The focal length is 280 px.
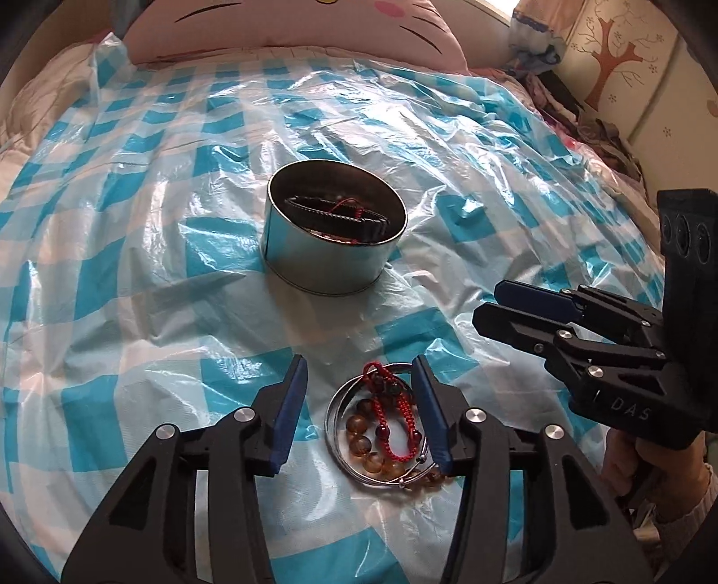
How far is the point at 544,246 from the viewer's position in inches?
11.03

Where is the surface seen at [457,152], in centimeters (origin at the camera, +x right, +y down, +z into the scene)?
(13.3, -18.5, 31.5)

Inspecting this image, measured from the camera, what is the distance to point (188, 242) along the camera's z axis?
0.530ft

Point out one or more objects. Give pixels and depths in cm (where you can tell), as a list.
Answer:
- round metal tin [332, 256]: 16.0 cm
- crinkled blue-and-white checkered plastic sheet [180, 315]: 14.4 cm
- black bracelet [341, 214]
- red cord bracelet [393, 416]
- amber bead bracelet [361, 443]
- silver bangle [334, 420]

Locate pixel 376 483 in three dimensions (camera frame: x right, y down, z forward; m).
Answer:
(0.010, 0.093, 0.112)

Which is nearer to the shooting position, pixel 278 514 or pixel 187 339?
pixel 278 514

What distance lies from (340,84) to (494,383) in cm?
55.5

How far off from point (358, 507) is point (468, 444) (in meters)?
0.071

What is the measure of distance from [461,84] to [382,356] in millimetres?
759

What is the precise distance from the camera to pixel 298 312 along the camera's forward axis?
171 mm

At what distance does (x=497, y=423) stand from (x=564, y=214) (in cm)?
38.1

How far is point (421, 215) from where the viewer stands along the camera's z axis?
0.249 m

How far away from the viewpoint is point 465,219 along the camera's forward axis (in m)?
0.256

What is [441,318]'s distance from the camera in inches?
7.49

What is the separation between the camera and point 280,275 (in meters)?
0.182

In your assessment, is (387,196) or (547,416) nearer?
(547,416)

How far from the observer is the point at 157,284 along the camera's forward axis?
0.142m

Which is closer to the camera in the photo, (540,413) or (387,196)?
(540,413)
